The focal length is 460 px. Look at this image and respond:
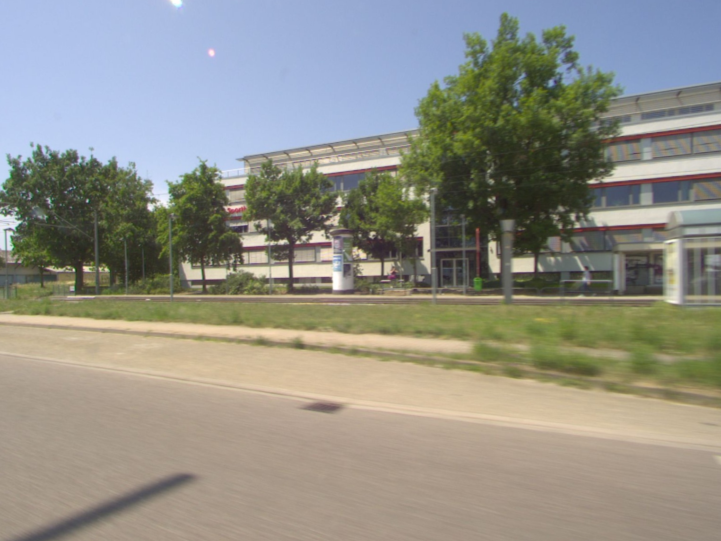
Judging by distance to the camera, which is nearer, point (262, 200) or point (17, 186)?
point (262, 200)

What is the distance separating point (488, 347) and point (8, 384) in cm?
769

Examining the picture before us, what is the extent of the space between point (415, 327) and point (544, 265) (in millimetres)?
30427

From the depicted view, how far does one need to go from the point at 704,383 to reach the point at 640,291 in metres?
23.6

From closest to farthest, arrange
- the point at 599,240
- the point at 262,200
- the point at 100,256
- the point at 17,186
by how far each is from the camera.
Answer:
the point at 262,200
the point at 599,240
the point at 17,186
the point at 100,256

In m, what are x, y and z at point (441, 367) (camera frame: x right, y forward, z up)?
(1.35, 7.89, -1.57)

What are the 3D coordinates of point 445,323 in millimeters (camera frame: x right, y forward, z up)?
(2182, 12281, -1323)

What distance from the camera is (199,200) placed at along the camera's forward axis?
122 feet

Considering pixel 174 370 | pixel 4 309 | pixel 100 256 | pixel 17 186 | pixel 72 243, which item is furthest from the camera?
pixel 100 256

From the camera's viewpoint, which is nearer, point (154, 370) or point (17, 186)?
point (154, 370)

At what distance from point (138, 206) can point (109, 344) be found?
3348 centimetres

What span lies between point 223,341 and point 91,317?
866cm

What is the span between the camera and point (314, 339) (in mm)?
10391

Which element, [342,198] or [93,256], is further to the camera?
[93,256]

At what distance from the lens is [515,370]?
7.25 metres

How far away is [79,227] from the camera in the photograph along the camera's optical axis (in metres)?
42.3

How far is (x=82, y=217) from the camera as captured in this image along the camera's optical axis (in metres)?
45.4

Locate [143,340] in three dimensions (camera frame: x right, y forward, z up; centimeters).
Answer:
(-560, 1156, -173)

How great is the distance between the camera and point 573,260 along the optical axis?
3741 centimetres

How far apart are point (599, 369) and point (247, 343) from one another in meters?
7.10

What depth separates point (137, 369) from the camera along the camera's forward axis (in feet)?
26.5

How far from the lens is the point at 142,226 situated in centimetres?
4186

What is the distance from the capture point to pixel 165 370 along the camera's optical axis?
7904 millimetres
